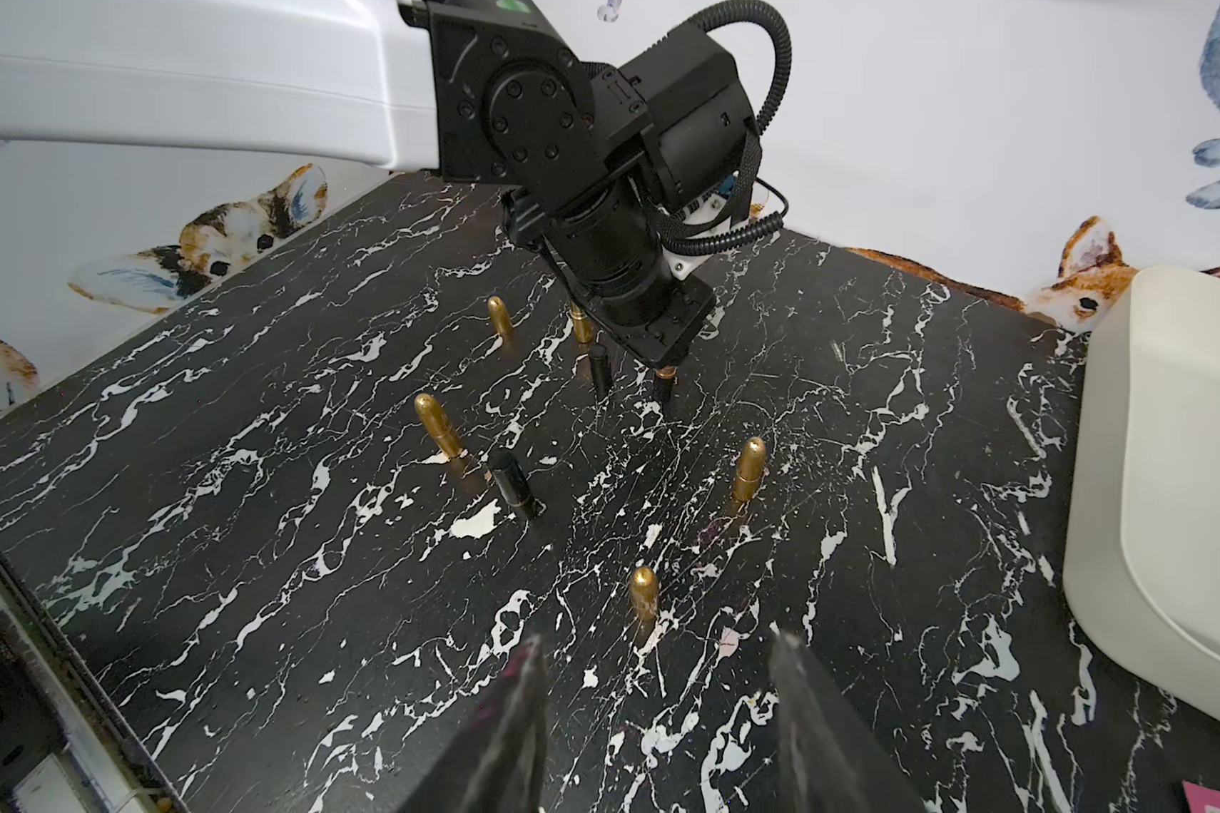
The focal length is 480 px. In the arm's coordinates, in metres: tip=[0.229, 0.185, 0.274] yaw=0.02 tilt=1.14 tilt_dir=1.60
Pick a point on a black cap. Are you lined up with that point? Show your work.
Black cap: pixel (600, 371)
Going straight down, the gripper lands at: (674, 758)
Offset right in the picture ≈ -0.068 m
Offset up in the picture ≈ 0.278 m
Picture right, in the arm's axes = (cos(yaw), sin(yaw)) = (cos(0.02), sin(0.02)) = (1.000, 0.020)
Picture up, in the arm's axes = (-sin(yaw), cos(yaw)) = (-0.020, 1.000)
Move = offset right × picture right + offset up × picture up = -0.068 × (1.000, 0.020) + 0.278 × (-0.020, 1.000) = (-0.074, 0.277) m
Target = tip + move = (0.229, 0.185) + (-0.074, 0.277) = (0.155, 0.462) m
Distance to move = √((-0.074)² + 0.277²) = 0.287 m
Lined up (within 0.02 m)? 0.287 ≥ 0.02, so no
